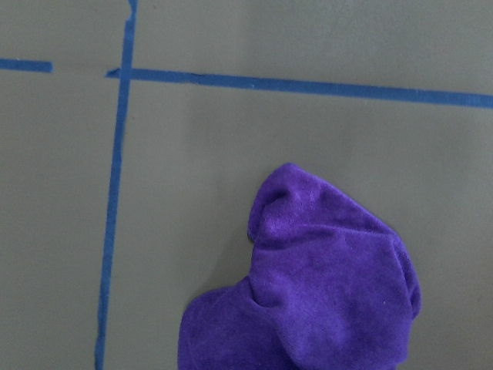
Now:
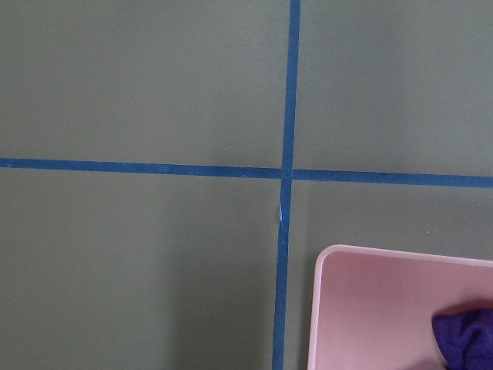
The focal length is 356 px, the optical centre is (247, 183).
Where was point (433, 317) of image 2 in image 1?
out of view
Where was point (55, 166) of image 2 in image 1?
[317, 90]
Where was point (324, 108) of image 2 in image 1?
out of view
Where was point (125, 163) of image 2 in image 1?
[417, 90]
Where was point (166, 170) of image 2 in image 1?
[476, 102]
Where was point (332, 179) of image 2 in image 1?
out of view
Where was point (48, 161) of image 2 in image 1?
[307, 82]
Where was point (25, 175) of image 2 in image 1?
[275, 99]
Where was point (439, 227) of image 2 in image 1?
out of view
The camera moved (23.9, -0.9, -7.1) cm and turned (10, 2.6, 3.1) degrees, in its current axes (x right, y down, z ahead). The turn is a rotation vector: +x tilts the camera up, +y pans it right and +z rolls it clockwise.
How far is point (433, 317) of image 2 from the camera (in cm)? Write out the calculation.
Same point in image 1: out of view, so can't triangulate
Estimated depth ~ 31.0 cm
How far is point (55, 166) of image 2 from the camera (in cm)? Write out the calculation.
Same point in image 1: (317, 90)
Lens distortion: small
Without the rotation = (317, 90) rotated by (-10, -2.6, -3.1) degrees = (295, 151)
Disparity in x = 295 - 55 = 240 px
Pixels from centre = 295 - 247 = 48 px
Depth = (focal length * move right - pixels from centre * move ahead) / disparity = (356 * 23.9 - 48 * (-7.1)) / 240 = (8508.4 - (-340.8)) / 240 = 8849.2 / 240 = 36.9 cm
